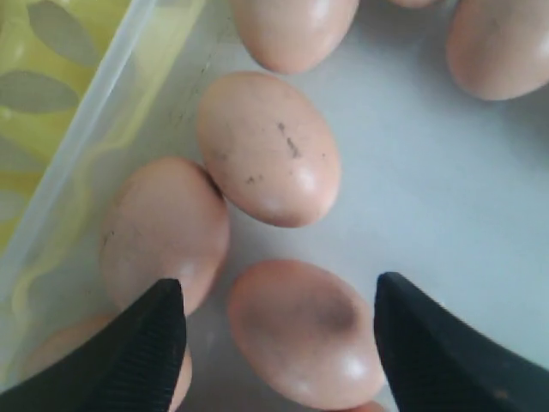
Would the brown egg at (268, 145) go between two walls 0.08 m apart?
yes
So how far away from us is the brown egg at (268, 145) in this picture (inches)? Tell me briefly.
The estimated depth of the brown egg at (268, 145) from the camera is 5.1 in.
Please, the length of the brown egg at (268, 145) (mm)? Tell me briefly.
The estimated length of the brown egg at (268, 145) is 57 mm.
